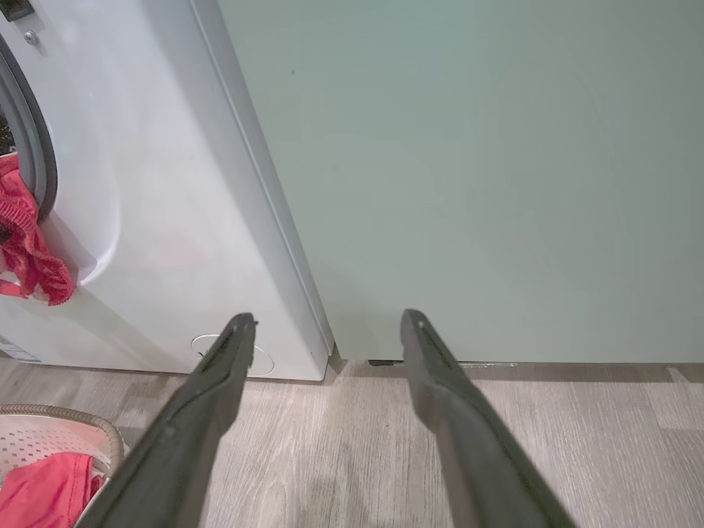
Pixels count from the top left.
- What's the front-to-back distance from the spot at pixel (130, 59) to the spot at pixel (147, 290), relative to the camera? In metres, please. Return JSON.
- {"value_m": 0.176}
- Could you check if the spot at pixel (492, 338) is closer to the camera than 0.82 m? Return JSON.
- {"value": true}
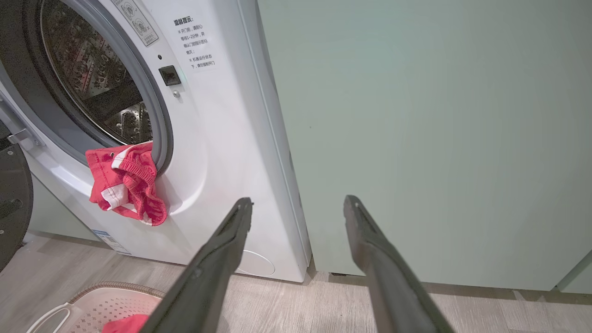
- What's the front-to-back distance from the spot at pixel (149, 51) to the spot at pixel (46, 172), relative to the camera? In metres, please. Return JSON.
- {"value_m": 0.209}
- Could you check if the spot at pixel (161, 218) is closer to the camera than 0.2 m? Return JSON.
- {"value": false}
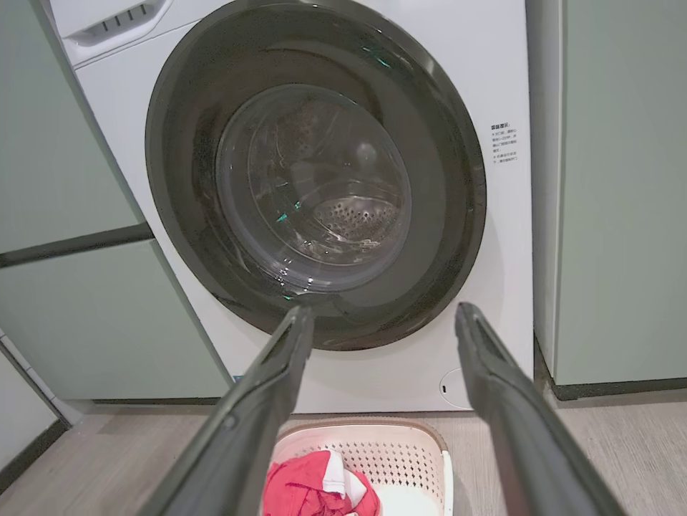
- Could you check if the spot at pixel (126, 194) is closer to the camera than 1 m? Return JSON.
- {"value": true}
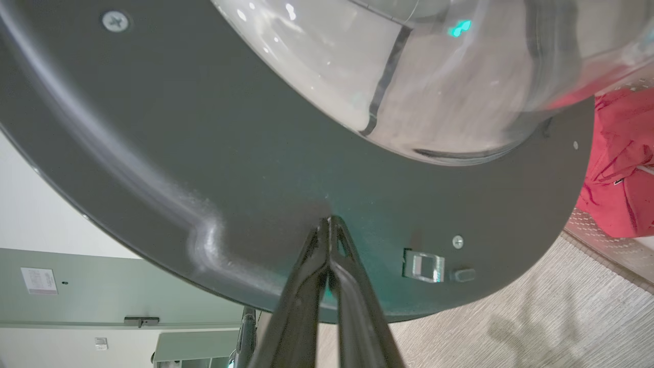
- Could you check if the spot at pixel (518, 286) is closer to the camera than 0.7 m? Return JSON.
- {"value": true}
